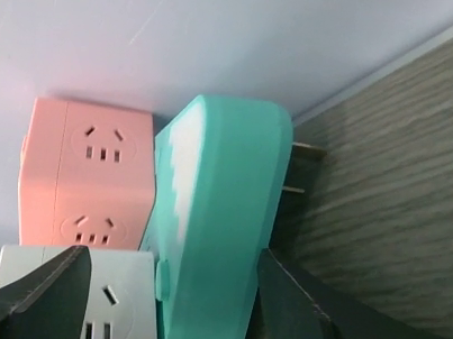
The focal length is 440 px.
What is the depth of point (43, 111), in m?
0.197
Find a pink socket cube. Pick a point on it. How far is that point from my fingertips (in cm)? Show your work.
Where the fingertips would meet: pixel (172, 261), depth ≈ 14.9 cm
Pink socket cube: pixel (87, 191), depth ≈ 18.2 cm
Forward = object depth − fingertip depth = 18.2 − 14.9 = 3.3 cm
Right of the fingertips ≈ -3.6 cm
Down from the fingertips ≈ -2.5 cm
Total distance = √(forward² + right² + down²) = √(3.3² + (-3.6)² + (-2.5)²) = 5.5 cm
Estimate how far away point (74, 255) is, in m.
0.136
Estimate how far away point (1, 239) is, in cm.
53.9
